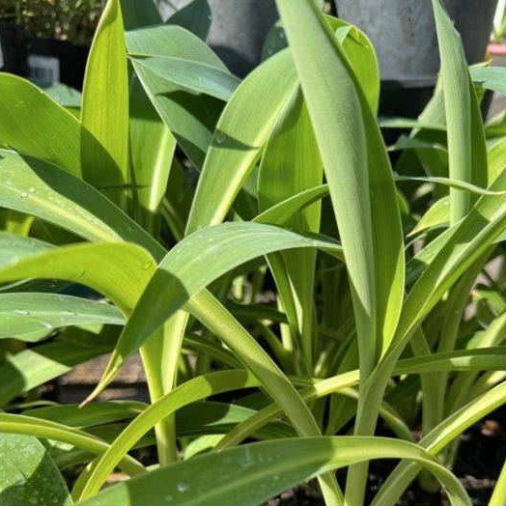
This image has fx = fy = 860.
The distance from the camera to the green leaf seen at (281, 184) is 43.2 cm.
